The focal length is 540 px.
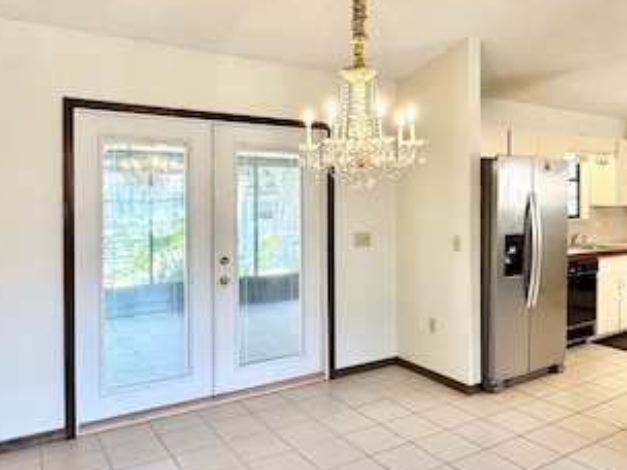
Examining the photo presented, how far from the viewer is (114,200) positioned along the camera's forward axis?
3.55m

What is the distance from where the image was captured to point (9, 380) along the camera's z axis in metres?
3.31

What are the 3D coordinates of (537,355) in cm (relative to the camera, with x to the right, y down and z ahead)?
(178, 94, 421)

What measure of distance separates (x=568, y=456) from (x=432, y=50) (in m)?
2.83

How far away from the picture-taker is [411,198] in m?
4.44

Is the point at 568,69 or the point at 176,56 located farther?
the point at 568,69

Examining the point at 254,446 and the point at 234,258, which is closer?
the point at 254,446

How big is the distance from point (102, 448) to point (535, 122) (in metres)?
4.91

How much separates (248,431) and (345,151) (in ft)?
6.59

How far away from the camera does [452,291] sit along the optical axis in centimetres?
407

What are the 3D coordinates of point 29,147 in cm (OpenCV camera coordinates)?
(-165, -53, 326)

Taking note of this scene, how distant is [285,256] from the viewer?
4.17 m

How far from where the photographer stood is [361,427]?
350 centimetres

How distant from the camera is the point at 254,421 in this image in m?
3.66

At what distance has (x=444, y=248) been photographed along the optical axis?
13.5 ft

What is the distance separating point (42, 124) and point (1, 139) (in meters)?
0.23

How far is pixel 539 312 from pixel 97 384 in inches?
126

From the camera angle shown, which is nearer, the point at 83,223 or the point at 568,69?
the point at 83,223

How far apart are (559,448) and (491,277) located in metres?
1.22

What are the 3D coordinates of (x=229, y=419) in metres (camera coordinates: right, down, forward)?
(-0.54, 1.21, 3.71)

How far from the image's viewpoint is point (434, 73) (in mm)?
4108
